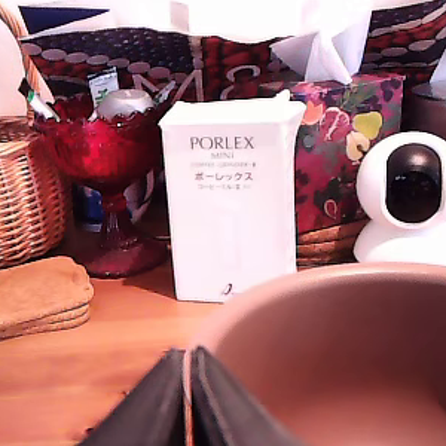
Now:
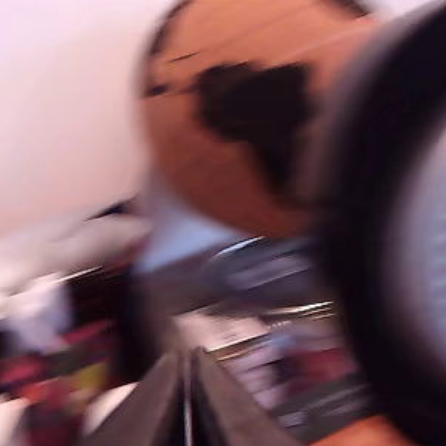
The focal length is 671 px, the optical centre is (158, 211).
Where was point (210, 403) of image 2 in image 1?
on the gripper
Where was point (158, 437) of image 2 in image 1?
on the gripper
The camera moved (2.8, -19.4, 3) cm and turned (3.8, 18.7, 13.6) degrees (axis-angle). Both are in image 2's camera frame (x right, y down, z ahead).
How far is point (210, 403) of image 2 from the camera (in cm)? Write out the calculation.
Same point in image 1: it moves with the camera, so can't triangulate
Depth by eye ≈ 10.6 cm
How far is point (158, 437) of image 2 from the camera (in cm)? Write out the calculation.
Same point in image 1: it moves with the camera, so can't triangulate
Depth by eye ≈ 9.6 cm
